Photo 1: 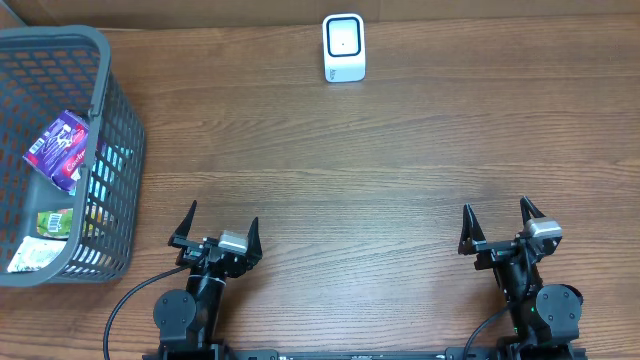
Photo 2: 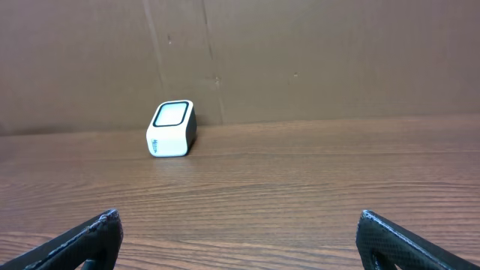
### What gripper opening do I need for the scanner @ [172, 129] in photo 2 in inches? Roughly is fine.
Around 4 in

